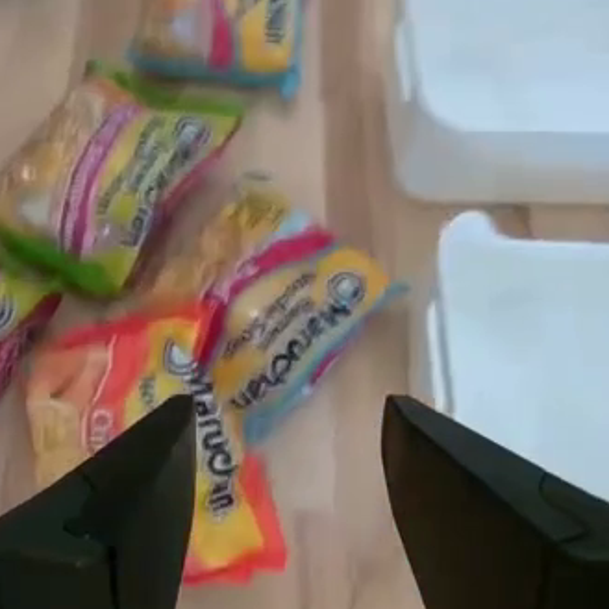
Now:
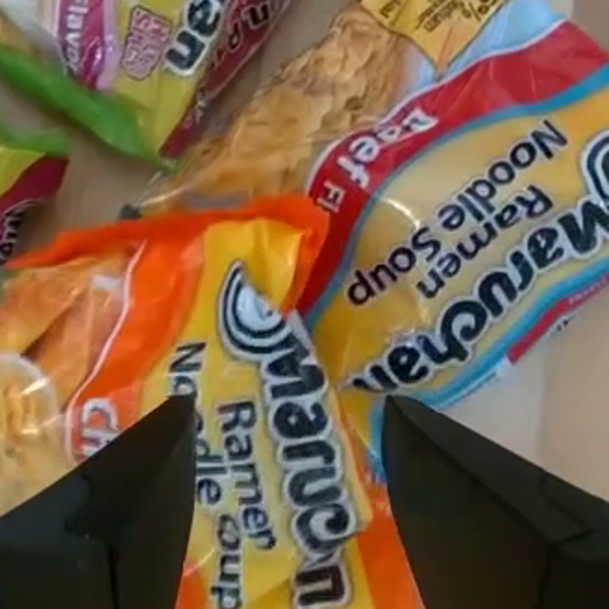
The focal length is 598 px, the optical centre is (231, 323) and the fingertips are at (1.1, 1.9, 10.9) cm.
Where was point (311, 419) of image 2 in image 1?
[209, 408]
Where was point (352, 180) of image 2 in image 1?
[220, 298]
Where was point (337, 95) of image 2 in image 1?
[210, 258]
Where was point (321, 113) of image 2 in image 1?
[203, 267]
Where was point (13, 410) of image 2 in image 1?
[48, 427]
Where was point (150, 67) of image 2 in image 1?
[112, 248]
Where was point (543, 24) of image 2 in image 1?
[304, 224]
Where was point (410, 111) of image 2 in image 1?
[244, 265]
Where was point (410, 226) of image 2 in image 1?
[250, 318]
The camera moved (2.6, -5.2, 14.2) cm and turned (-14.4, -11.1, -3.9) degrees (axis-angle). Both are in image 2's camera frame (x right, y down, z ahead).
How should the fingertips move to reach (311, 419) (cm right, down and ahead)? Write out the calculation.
In image 1: (209, 408)
Lens distortion: small
With the camera's turn undone = (209, 408) rotated by (14.4, 11.1, 3.9) degrees = (325, 259)
Parallax in y = 259 − 419 = -160 px
Pixels from centre = 259 − 323 = -64 px
Depth = (focal length × move down − pixels from centre × move ahead) ÷ parallax = (598 × (-5.2) − (-64) × 14.2) ÷ (-160) = (-3109.6 − (-908.8)) ÷ (-160) = -2200.8 ÷ (-160) = 13.8 cm
Right of the camera = (x − centre x) × depth ÷ focal length = (311 − 231) × 13.8 ÷ 598 = 1.8 cm
Down from the camera = (y − centre y) × depth ÷ focal length = (419 − 323) × 13.8 ÷ 598 = 2.2 cm
From the fingertips = (right, down, depth) − fingertips = (1.8, 2.2, 13.8) − (1.1, 1.9, 10.9) = (0.7, 0.3, 2.9) cm
Between the fingers? no
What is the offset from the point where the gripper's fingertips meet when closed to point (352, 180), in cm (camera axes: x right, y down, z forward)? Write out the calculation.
In image 1: (220, 298)
Lens distortion: small
With the camera's turn undone = (220, 298) rotated by (14.4, 11.1, 3.9) degrees = (347, 144)
Parallax in y = 144 − 180 = -36 px
Pixels from centre = 144 − 323 = -179 px
Depth = (focal length × move down − pixels from centre × move ahead) ÷ parallax = (598 × (-5.2) − (-179) × 14.2) ÷ (-36) = (-3109.6 − (-2541.8)) ÷ (-36) = -567.8 ÷ (-36) = 15.8 cm
Right of the camera = (x − centre x) × depth ÷ focal length = (352 − 231) × 15.8 ÷ 598 = 3.2 cm
Down from the camera = (y − centre y) × depth ÷ focal length = (180 − 323) × 15.8 ÷ 598 = -3.8 cm
From the fingertips = (right, down, depth) − fingertips = (3.2, -3.8, 15.8) − (1.1, 1.9, 10.9) = (2.1, -5.7, 4.9) cm
Between the fingers? no
